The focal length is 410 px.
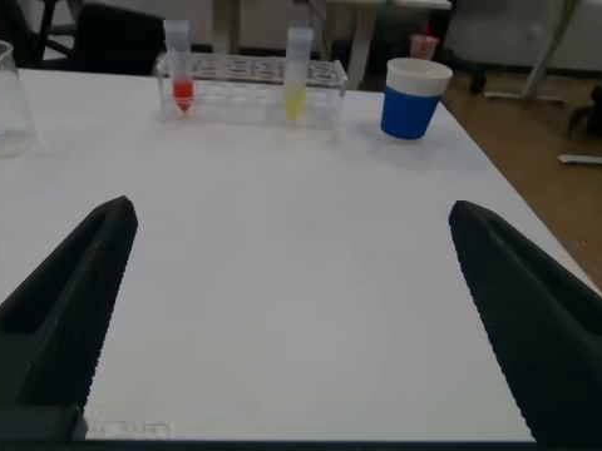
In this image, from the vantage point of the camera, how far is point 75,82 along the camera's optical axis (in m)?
0.61

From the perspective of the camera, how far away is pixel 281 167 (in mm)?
471

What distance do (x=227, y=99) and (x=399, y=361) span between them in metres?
0.40

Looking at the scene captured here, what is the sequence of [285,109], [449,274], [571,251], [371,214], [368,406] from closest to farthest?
[368,406] < [449,274] < [371,214] < [285,109] < [571,251]

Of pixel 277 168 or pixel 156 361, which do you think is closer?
pixel 156 361

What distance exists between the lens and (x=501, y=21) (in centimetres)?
322.6

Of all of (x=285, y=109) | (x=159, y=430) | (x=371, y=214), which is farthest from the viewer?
(x=285, y=109)

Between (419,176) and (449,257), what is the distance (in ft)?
0.45

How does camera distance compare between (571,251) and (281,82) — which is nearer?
(281,82)

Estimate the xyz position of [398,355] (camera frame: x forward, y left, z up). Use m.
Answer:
(0.291, -0.067, -0.091)

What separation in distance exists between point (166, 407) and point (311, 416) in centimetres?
8.9

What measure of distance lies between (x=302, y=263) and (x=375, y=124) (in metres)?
0.31

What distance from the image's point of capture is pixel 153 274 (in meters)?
0.32

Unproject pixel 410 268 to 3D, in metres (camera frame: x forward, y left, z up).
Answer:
(0.364, -0.094, -0.038)

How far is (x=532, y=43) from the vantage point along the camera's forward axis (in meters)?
3.34

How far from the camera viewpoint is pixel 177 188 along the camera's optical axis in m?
0.42

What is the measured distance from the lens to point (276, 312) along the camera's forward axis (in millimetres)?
307

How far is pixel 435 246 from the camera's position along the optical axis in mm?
391

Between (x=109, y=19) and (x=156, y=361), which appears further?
(x=109, y=19)

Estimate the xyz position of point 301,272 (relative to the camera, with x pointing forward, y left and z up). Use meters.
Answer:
(0.343, 0.000, -0.039)

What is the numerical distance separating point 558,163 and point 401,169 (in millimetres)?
2116

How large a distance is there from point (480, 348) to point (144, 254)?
0.27 m

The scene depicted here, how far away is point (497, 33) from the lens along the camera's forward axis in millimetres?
3275
